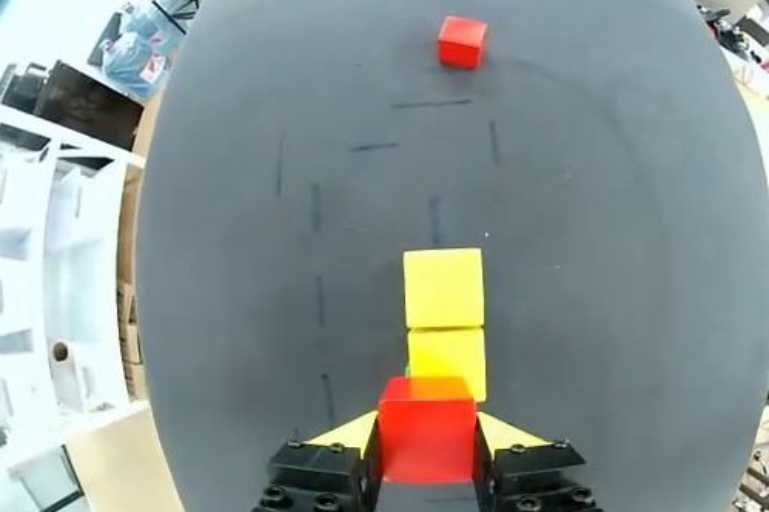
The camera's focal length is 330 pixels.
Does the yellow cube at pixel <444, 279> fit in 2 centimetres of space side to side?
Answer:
Nope.
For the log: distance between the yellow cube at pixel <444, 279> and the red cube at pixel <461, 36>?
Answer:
Approx. 18.9 centimetres.
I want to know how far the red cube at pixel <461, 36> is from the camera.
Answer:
Approx. 17.9 centimetres.
